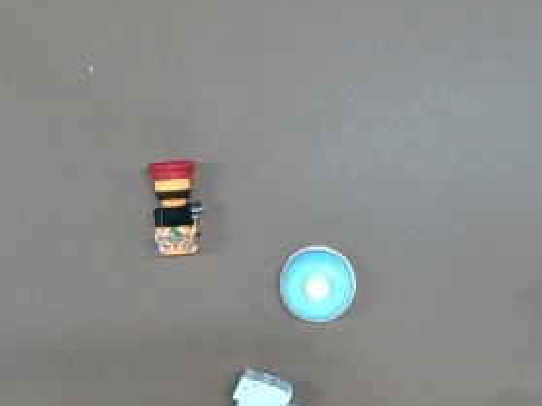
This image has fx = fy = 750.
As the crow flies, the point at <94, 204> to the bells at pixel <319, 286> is 208 millimetres.
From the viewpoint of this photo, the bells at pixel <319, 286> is 599 millimetres away.
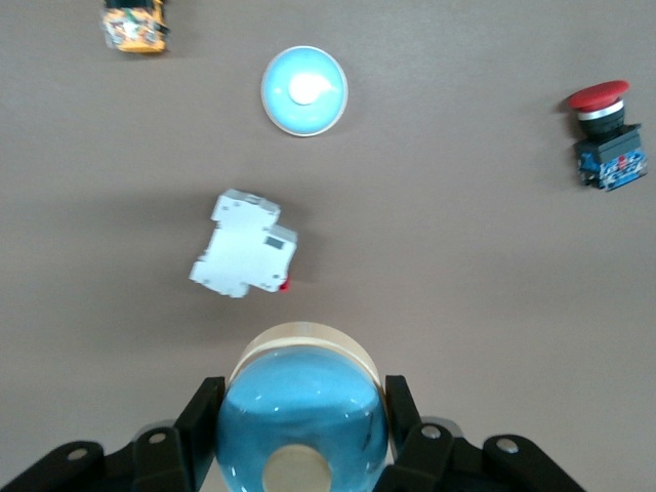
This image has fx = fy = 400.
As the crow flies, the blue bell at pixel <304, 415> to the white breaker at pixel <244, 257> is 203 millimetres.
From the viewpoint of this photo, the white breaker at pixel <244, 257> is 307 millimetres away.
